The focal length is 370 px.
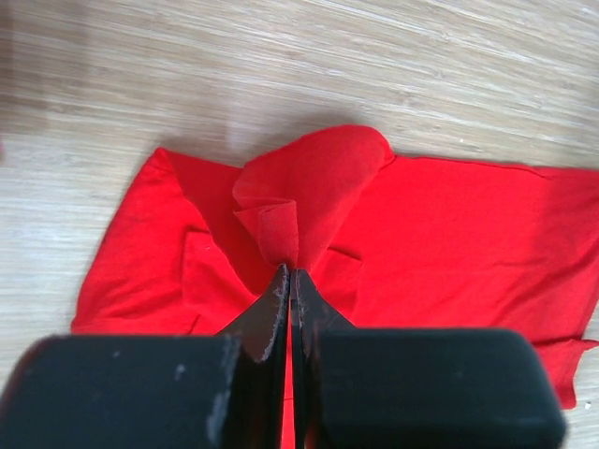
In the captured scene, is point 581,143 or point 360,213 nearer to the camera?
point 360,213

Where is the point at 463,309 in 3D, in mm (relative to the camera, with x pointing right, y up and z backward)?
(186, -94, -415)

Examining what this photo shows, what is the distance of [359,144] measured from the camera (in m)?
0.279

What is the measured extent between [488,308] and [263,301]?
40.5 cm

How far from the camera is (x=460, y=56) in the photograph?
31.2 cm

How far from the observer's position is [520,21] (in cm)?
31.8

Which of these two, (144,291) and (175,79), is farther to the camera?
(144,291)

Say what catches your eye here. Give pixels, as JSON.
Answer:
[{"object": "red t-shirt", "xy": [309, 187]}]

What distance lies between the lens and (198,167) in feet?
0.896

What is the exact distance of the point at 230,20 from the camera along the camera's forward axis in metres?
0.254

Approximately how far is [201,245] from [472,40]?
0.286 m

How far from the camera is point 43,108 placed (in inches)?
9.45

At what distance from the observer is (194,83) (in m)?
0.261

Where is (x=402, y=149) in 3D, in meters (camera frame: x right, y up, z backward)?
(0.091, 0.069, -0.326)

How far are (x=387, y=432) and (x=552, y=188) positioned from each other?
1.491 ft

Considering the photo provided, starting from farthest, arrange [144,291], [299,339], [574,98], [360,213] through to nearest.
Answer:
[574,98] → [360,213] → [144,291] → [299,339]

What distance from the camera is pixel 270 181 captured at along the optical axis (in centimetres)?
26.1

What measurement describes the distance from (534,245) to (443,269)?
122 mm
